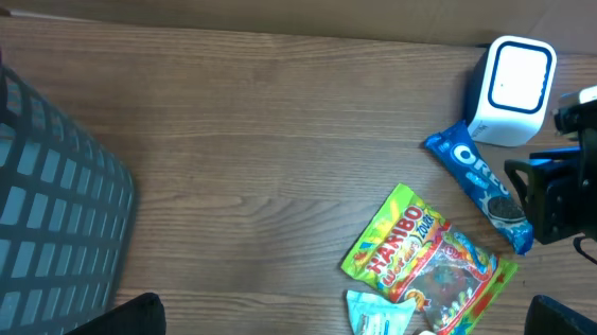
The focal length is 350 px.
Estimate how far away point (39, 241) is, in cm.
26.3
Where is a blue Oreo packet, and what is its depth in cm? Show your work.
Location: (451, 144)
Endpoints: (443, 131), (532, 237)
Size in pixels = √((532 - 443)² + (237 - 131)²) = 138 px
Real size ≈ 17.4 cm
Distance from the camera = focal length × real size / size in pixels = 350 × 17.4 / 138 = 44.1 cm
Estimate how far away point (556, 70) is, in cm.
53.4
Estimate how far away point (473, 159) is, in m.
0.450
